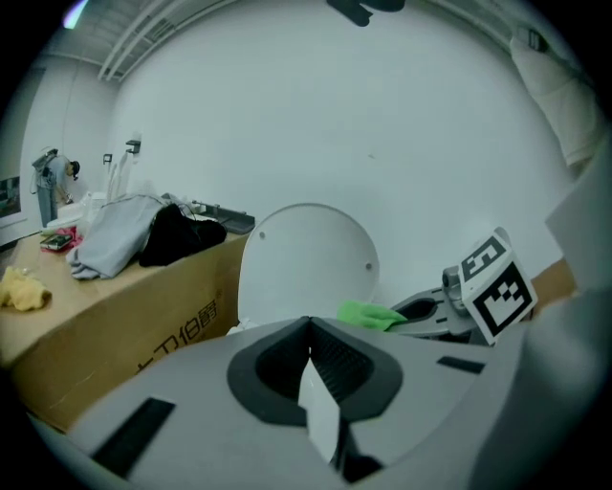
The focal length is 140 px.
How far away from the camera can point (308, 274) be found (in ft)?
1.166

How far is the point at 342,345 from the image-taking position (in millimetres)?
70

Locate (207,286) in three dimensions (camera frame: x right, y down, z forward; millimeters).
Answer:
(-288, 118, 369)

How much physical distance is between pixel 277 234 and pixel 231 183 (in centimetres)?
43.2

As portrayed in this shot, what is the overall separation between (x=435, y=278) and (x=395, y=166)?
1.688 feet

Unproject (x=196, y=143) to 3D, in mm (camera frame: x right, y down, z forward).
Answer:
(-575, -550, 557)

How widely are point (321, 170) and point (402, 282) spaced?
570mm

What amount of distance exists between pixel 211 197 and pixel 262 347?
2.486 feet

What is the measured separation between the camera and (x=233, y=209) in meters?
0.605

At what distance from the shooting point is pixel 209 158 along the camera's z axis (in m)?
0.566

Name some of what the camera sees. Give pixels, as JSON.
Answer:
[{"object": "plain white wall", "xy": [382, 114]}]

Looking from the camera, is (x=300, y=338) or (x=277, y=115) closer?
(x=300, y=338)

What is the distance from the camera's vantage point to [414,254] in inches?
20.08

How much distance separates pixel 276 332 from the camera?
82 mm

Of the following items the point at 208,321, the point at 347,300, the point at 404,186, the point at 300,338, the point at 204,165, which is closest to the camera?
the point at 300,338

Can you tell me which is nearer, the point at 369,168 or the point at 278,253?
the point at 278,253

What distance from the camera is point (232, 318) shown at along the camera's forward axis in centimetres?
54.5

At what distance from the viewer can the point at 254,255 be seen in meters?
0.367
